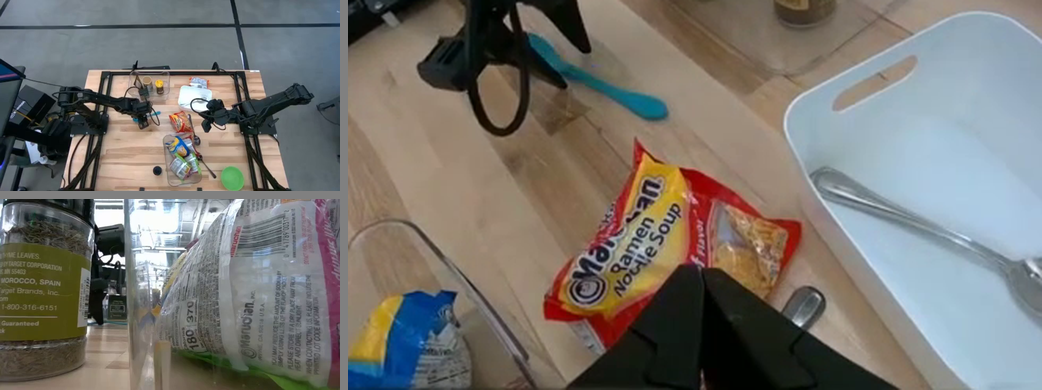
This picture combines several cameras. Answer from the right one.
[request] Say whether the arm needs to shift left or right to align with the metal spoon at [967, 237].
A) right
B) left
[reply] A
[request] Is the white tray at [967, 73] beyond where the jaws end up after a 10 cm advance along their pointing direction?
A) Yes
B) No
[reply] A
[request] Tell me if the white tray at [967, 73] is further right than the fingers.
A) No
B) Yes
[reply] B
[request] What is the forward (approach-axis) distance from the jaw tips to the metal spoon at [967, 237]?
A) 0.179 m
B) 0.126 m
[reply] A
